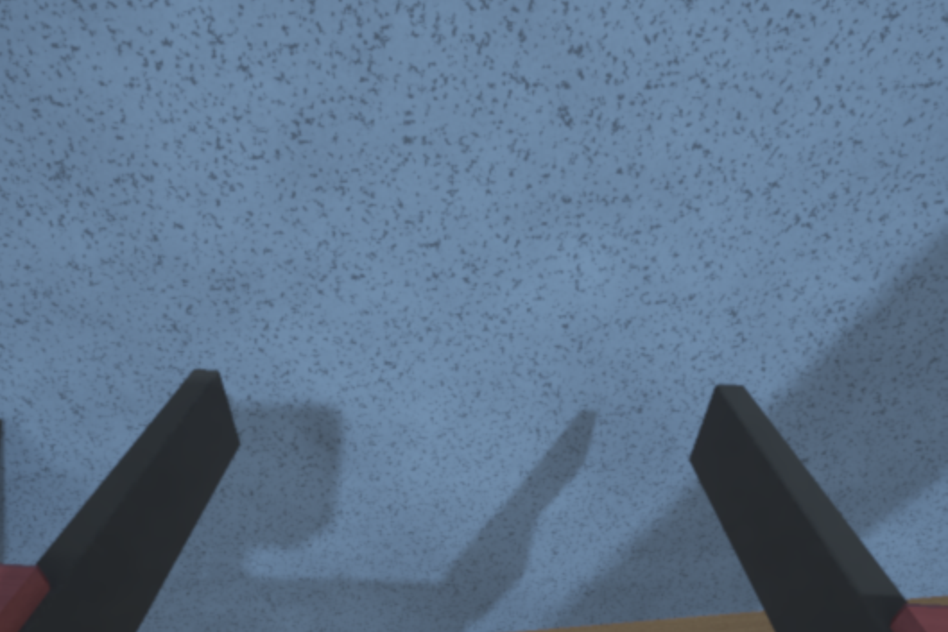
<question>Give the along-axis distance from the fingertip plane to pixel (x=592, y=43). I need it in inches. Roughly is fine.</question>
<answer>Approx. 1 inch.</answer>
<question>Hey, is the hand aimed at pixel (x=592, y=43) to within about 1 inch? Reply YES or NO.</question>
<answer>NO.</answer>
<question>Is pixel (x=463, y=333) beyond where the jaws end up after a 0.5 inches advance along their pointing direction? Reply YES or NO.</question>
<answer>YES.</answer>
